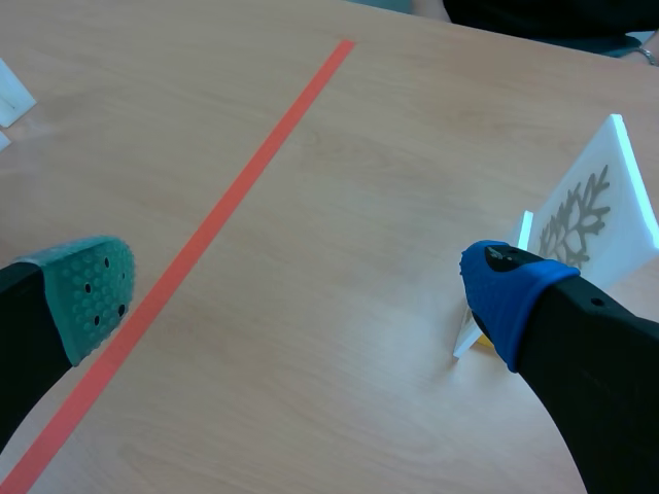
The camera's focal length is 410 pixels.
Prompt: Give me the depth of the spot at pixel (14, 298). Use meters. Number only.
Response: 0.076

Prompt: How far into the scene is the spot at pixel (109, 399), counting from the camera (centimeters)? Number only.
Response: 30.5

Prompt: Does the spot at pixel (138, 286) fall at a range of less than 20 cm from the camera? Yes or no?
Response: No.

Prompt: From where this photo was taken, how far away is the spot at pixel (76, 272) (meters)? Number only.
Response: 0.090

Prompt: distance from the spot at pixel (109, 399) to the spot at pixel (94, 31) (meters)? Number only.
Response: 0.527

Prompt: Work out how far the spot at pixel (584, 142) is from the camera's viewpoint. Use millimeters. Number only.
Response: 442

